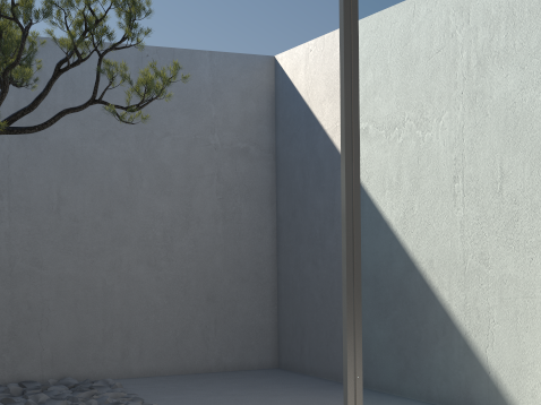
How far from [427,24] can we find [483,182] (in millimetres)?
435

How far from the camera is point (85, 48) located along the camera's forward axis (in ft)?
14.6

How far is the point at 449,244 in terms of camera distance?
2569 millimetres

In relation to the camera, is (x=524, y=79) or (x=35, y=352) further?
(x=35, y=352)

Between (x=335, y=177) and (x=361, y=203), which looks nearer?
(x=361, y=203)

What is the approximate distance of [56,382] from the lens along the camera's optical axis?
7.71 meters

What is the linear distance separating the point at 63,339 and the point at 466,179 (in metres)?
5.94

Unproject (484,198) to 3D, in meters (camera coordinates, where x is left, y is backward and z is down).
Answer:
(-0.56, -2.62, -0.01)

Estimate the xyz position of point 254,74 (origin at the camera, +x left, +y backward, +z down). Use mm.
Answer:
(141, -8827, -1116)

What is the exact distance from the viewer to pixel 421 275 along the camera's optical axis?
2.53m

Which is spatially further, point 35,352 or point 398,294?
point 35,352

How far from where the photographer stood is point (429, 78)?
2.57 metres

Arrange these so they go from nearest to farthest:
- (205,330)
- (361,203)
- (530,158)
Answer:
(361,203)
(530,158)
(205,330)

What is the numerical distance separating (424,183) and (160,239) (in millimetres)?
6000

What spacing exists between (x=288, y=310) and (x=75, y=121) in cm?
238

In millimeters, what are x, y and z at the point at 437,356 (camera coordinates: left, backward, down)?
(-428, -2538, 396)

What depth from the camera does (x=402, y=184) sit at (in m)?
2.52

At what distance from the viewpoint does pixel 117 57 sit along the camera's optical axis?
8.31 metres

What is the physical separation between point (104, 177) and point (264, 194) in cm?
143

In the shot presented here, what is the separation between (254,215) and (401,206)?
6263mm

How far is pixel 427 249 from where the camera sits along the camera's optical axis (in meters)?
2.54

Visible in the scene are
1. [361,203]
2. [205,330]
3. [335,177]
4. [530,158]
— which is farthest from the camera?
[205,330]

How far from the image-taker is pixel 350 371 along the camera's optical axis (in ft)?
7.92
